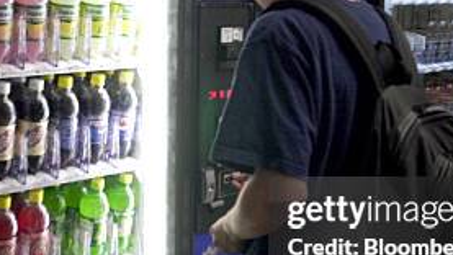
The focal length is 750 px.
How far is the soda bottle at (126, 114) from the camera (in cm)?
237.3
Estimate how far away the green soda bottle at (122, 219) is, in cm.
246.1
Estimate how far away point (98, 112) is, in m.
2.33
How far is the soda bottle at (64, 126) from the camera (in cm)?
228.3
